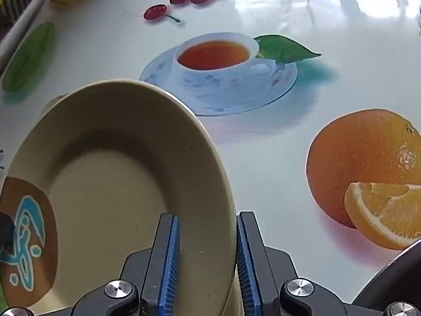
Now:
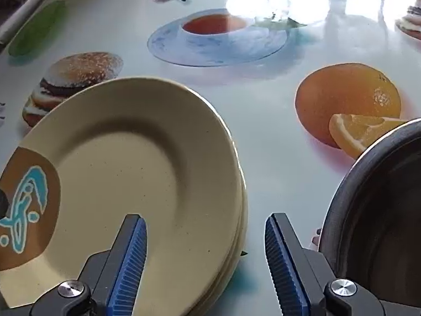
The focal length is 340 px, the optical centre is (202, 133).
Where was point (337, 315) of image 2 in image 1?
on the gripper
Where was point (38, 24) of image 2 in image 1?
[29, 52]
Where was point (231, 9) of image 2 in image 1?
[231, 31]
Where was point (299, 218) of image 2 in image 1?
hidden
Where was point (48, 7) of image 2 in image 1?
[38, 30]
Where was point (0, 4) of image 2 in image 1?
out of view
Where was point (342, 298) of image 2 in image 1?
on the gripper
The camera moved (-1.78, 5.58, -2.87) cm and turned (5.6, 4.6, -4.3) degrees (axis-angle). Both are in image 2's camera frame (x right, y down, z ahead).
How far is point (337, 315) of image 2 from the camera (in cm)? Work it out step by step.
In image 1: it moves with the camera, so can't triangulate
Depth: about 7.0 cm
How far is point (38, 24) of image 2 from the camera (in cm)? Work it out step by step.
In image 1: (29, 52)
Lens distortion: too large to triangulate
Depth: about 35.2 cm
